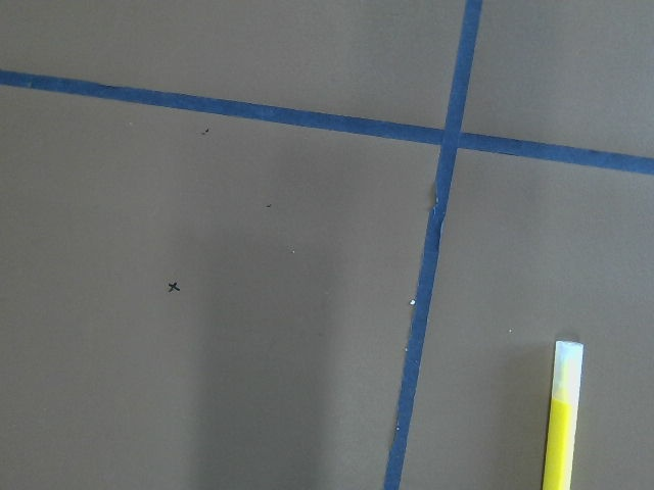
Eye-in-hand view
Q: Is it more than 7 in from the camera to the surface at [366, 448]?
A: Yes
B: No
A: A: Yes
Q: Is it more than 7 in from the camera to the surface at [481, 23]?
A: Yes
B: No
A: A: Yes
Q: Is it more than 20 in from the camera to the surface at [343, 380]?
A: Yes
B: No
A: B: No
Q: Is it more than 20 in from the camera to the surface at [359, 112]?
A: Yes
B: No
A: B: No
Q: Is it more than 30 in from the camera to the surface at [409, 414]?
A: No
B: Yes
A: A: No
